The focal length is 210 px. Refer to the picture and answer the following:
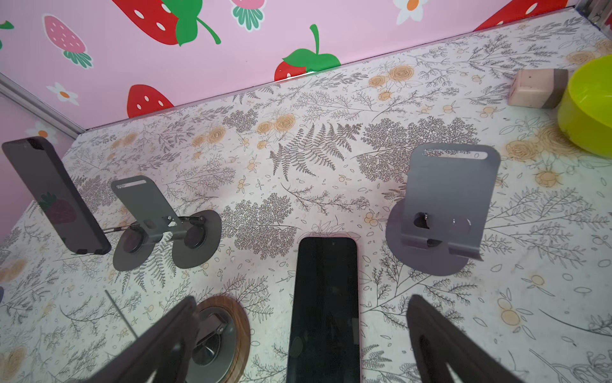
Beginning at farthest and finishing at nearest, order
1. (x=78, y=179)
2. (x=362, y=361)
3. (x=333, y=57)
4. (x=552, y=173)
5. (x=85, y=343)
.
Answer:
(x=78, y=179), (x=333, y=57), (x=85, y=343), (x=552, y=173), (x=362, y=361)

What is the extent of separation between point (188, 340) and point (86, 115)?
81.1cm

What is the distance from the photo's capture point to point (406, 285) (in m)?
0.221

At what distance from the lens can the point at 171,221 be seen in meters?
0.272

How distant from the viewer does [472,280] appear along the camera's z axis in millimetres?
208

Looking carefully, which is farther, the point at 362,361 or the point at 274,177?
the point at 274,177

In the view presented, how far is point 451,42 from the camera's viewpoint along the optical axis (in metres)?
0.372

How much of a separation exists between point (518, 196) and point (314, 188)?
23.0 cm

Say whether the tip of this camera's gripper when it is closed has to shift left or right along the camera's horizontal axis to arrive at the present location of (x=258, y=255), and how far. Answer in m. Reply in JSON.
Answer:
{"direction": "left", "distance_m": 0.057}

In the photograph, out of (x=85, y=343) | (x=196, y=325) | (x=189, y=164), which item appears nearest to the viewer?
(x=196, y=325)

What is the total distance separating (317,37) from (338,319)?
44.7 cm

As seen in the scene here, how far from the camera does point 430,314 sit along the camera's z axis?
0.078 meters

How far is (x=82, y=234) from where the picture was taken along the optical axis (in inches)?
10.99

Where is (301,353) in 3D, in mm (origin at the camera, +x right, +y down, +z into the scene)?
(-1, 157, 216)

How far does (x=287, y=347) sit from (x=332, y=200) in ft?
0.542

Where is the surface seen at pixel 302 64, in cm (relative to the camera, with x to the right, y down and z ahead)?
(0.2, -24.6, 46.4)

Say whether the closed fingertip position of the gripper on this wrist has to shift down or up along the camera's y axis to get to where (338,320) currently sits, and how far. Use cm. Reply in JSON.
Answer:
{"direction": "down", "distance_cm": 7.7}

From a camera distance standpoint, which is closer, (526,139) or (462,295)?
(462,295)

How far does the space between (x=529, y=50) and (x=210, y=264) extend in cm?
54.9

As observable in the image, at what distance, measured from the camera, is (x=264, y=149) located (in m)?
0.375

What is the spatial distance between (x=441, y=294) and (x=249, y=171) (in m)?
0.297

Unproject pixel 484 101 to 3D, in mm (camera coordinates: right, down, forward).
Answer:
(255, -110, 298)

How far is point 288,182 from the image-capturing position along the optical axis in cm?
32.6

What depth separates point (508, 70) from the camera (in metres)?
0.313

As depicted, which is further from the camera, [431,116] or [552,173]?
[431,116]

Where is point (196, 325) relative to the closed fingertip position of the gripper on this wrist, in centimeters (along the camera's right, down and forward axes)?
(-4.5, 0.7, 0.0)

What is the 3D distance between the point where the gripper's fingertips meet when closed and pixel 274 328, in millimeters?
175
